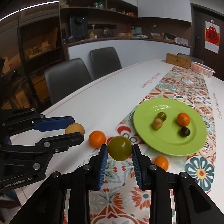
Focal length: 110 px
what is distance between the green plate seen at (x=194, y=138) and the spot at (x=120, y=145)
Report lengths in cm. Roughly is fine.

~23 cm

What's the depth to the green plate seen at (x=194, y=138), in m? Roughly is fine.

~0.20 m

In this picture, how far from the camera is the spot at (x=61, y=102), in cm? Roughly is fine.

~42 cm

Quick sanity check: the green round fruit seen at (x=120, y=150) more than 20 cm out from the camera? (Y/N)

N

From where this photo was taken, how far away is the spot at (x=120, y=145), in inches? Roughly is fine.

~4 in

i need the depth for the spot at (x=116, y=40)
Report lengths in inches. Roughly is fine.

~46 in

